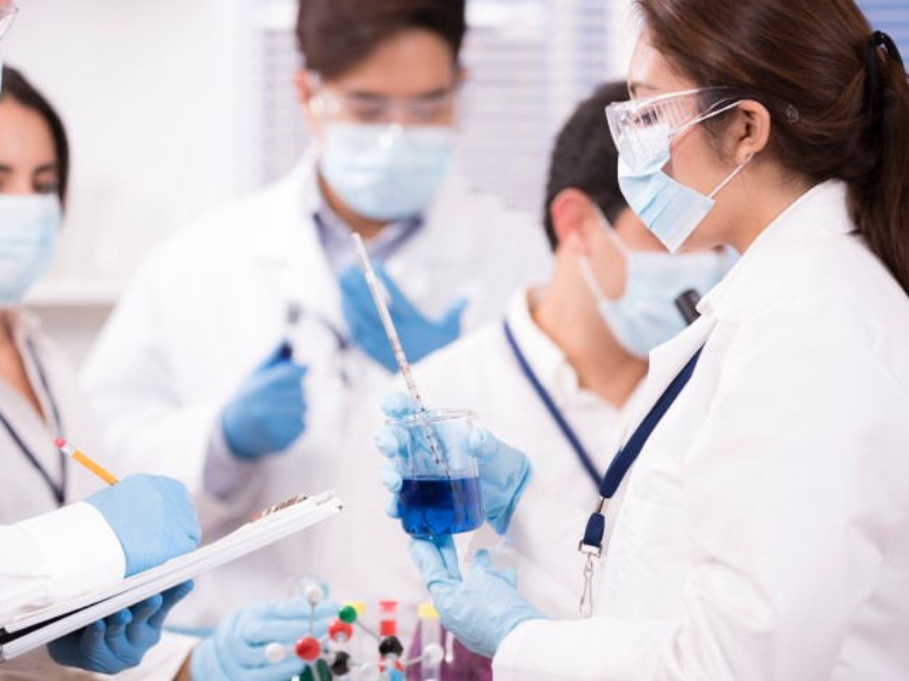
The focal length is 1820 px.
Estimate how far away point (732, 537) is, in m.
1.183
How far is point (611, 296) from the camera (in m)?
1.777
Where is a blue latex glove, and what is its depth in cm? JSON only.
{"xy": [477, 446], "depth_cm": 136.9}
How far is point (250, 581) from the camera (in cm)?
208.7
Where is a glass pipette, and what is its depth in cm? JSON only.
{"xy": [394, 344], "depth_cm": 138.5}
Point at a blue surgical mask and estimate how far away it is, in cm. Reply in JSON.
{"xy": [652, 293], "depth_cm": 174.8}
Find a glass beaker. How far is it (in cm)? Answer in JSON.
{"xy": [438, 474], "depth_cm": 134.1}
